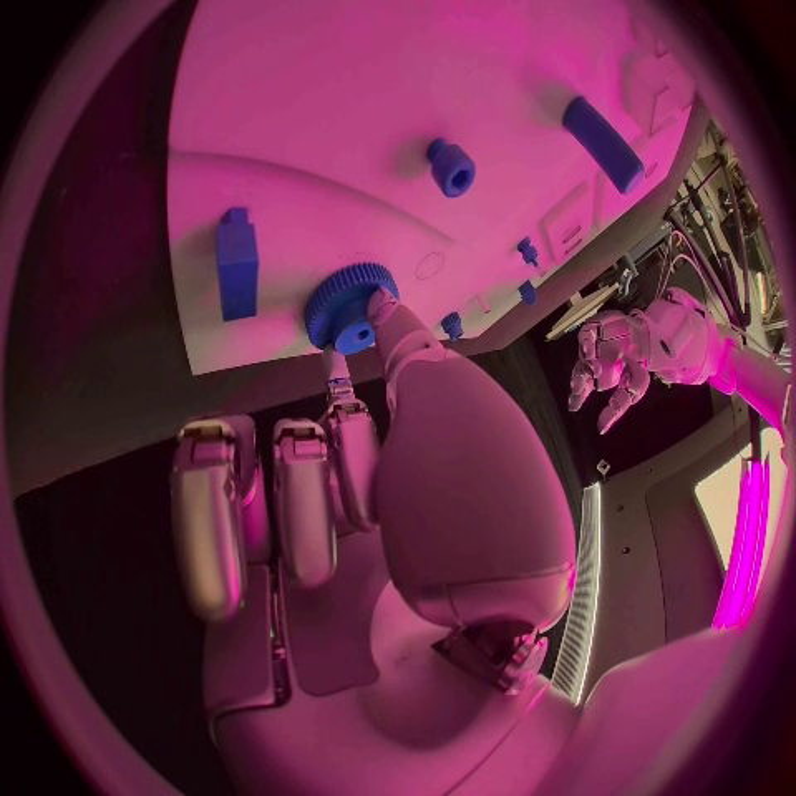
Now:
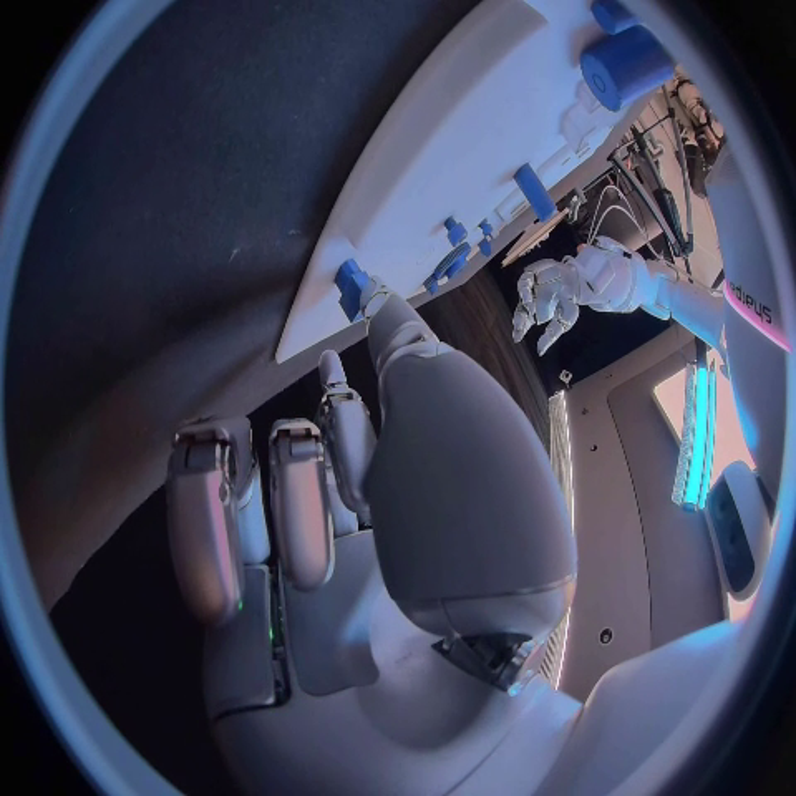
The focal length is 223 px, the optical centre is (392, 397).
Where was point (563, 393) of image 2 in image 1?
[598, 486]
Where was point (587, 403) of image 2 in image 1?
[624, 500]
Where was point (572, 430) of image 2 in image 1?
[605, 529]
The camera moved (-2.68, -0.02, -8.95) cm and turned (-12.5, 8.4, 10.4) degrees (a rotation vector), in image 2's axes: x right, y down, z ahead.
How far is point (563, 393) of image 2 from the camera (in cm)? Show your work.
In image 1: (598, 486)
Lens distortion: too large to triangulate
Depth by eye ~ 234.5 cm
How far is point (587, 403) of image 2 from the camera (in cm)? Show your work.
In image 1: (624, 500)
Lens distortion: too large to triangulate
Depth by eye ~ 196.3 cm
